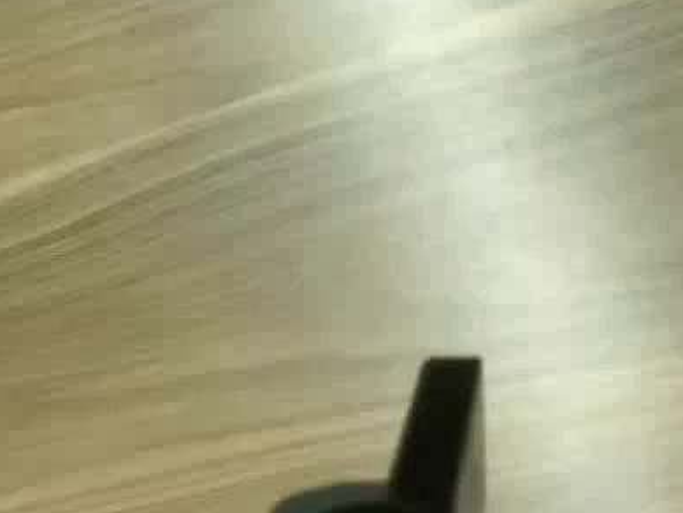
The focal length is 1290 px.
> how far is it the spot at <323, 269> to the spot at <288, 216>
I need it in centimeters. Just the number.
2.6
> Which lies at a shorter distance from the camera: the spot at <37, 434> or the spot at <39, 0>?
spot at <39, 0>
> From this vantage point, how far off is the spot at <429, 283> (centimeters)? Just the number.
51.8
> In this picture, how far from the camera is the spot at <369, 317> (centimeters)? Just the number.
53.3
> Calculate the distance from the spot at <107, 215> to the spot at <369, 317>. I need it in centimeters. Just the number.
11.3
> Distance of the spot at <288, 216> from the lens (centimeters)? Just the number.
52.5
